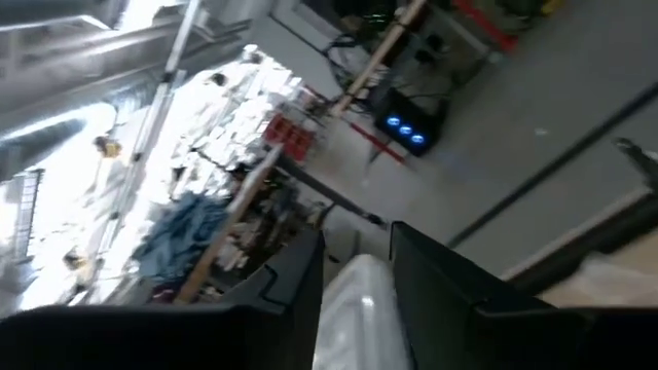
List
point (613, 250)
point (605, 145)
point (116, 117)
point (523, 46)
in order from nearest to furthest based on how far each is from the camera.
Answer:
point (613, 250)
point (605, 145)
point (523, 46)
point (116, 117)

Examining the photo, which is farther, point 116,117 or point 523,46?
point 116,117

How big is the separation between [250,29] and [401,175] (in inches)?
86.88

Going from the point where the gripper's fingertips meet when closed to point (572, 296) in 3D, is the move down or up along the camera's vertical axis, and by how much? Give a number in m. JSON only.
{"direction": "down", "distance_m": 0.079}

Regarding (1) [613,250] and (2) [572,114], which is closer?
(1) [613,250]

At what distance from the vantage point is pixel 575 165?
131.5 cm

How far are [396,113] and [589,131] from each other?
1.31 meters

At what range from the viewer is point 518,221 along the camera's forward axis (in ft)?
4.59

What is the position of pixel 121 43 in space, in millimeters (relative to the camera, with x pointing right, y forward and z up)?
(-1749, 2796, 1192)

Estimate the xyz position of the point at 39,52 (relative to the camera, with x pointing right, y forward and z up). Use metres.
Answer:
(-1.980, 2.263, 0.900)

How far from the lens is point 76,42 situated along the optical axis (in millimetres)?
2451

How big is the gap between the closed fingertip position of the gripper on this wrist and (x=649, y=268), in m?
0.28

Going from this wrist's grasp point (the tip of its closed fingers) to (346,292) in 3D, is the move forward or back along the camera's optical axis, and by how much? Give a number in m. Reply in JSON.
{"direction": "forward", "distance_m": 0.178}

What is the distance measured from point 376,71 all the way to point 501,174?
1.45 metres

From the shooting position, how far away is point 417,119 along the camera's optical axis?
2549 mm

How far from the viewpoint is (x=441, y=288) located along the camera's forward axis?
0.07 metres

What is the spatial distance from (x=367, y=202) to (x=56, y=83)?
2678 mm

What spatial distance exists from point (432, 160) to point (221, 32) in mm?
2632

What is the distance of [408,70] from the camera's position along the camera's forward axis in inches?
112.59

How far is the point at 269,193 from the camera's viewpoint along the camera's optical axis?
295.7 cm

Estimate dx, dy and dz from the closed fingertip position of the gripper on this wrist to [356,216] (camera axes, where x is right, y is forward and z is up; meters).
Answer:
(0.254, 2.993, -0.282)

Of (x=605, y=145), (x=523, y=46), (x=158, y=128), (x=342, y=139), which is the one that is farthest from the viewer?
(x=342, y=139)

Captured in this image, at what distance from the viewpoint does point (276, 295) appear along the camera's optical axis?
6.0 centimetres

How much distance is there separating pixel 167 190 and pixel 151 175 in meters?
0.24

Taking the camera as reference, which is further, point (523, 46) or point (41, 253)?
point (41, 253)

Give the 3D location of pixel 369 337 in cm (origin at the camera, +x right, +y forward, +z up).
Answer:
(2.8, 22.2, -10.3)

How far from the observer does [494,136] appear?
1940 mm
